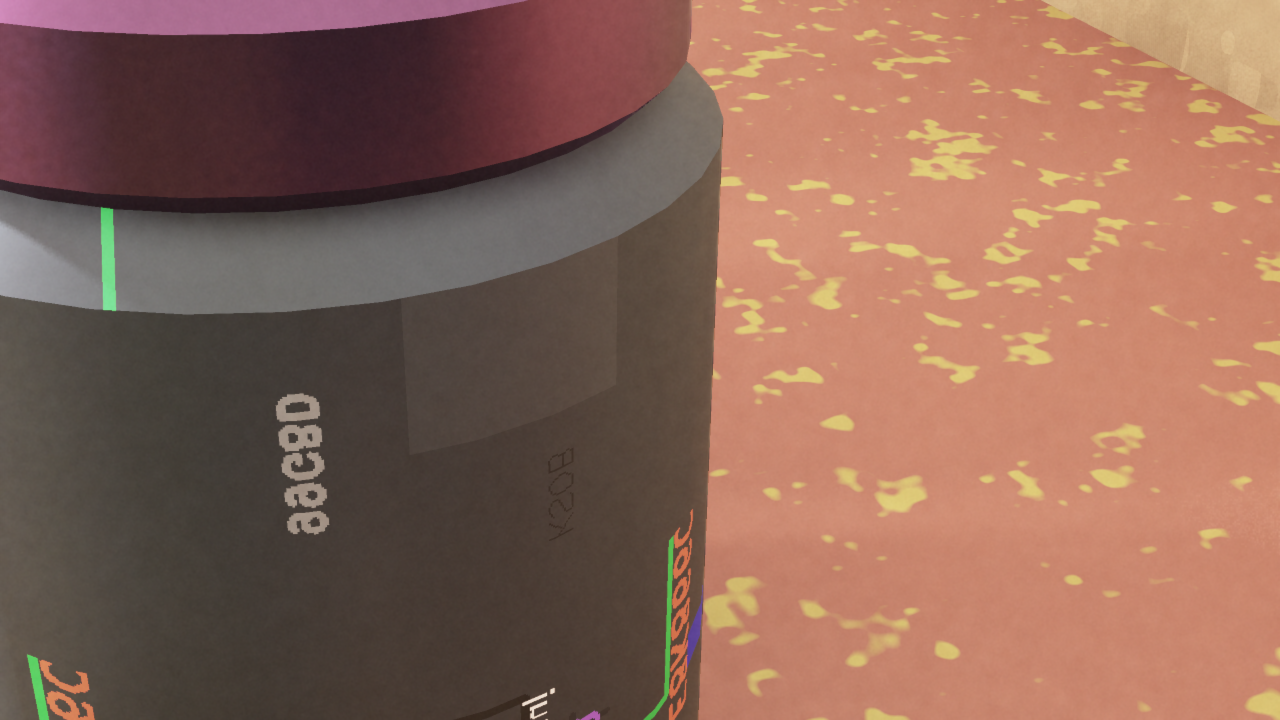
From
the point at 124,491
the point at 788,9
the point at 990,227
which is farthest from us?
the point at 788,9

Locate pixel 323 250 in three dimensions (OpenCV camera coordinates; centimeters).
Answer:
(-2.1, -0.7, 11.7)

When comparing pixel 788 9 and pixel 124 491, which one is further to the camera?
pixel 788 9

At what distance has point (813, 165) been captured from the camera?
0.447 meters

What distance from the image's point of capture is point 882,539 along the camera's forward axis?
302mm

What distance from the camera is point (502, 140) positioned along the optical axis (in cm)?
11.9

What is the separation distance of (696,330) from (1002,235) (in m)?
0.282

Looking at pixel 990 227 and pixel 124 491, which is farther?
pixel 990 227

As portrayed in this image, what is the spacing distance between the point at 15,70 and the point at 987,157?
0.367 metres

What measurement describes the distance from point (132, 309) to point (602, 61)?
3.6 cm

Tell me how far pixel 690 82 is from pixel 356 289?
0.138 ft

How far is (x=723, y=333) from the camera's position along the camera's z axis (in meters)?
0.367

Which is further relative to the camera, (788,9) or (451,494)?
(788,9)

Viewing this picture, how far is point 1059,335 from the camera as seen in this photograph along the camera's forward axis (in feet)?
1.210

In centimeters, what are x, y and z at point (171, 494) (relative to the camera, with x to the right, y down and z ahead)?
(-3.3, 0.9, 12.2)

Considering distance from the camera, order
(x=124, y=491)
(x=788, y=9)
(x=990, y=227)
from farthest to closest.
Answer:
(x=788, y=9) > (x=990, y=227) > (x=124, y=491)

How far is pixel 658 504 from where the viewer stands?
144mm

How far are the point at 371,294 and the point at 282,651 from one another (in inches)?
1.17

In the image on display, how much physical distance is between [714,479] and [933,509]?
3.9cm

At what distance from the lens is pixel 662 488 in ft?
0.472

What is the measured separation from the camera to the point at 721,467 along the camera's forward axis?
322mm

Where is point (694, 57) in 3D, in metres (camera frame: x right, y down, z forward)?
(0.016, -0.089, 0.518)

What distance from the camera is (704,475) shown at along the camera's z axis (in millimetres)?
156
